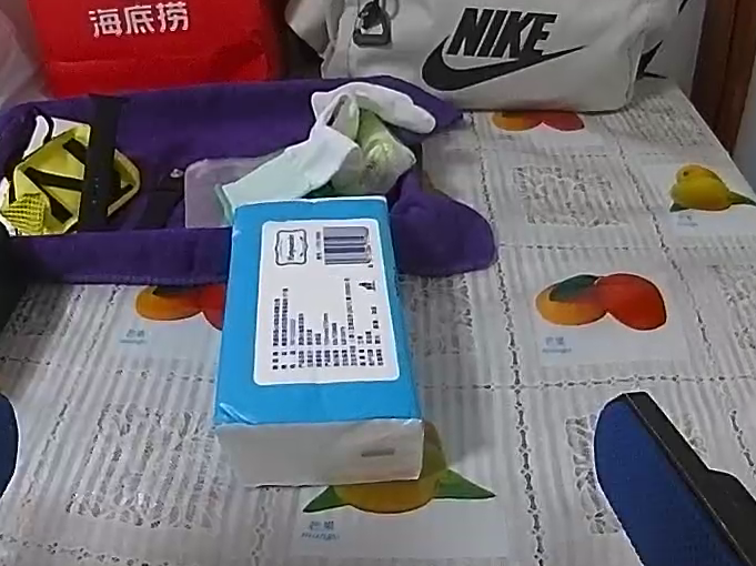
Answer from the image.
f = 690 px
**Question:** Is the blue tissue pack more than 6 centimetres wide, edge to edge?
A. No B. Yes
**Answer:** B.

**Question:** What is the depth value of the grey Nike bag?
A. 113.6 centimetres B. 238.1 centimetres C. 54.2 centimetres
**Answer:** C.

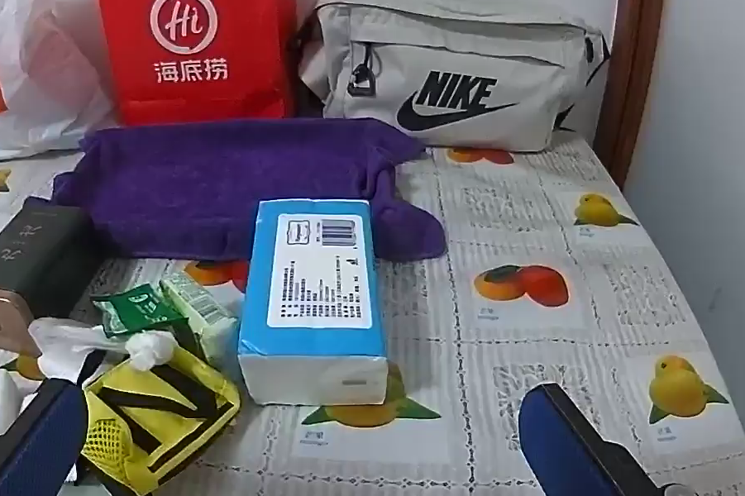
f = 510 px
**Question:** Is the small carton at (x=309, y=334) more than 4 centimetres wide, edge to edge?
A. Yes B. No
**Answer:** A.

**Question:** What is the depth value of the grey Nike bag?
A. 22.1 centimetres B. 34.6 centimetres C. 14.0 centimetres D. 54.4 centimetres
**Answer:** D.

